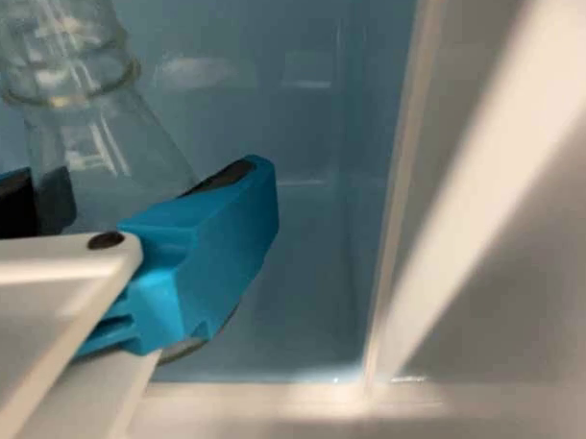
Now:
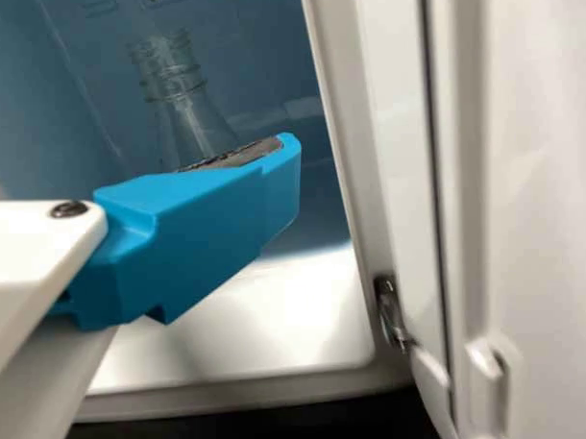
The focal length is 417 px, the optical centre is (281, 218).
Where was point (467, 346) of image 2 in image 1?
out of view
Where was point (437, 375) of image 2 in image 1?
out of view
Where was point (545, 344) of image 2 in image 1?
out of view
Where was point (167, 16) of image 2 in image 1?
out of view
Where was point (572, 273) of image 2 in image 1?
out of view
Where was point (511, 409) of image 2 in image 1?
out of view
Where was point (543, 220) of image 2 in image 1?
out of view
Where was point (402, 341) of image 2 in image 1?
out of view
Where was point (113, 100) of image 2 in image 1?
out of view
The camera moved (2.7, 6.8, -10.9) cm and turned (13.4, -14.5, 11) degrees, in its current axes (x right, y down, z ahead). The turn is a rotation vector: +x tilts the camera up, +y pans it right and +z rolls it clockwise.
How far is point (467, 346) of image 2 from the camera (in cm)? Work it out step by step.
Match in image 1: out of view, so can't triangulate
Depth by eye ≈ 12.0 cm
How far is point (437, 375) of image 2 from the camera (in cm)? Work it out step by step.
Match in image 1: out of view, so can't triangulate
Depth by eye ≈ 14.8 cm
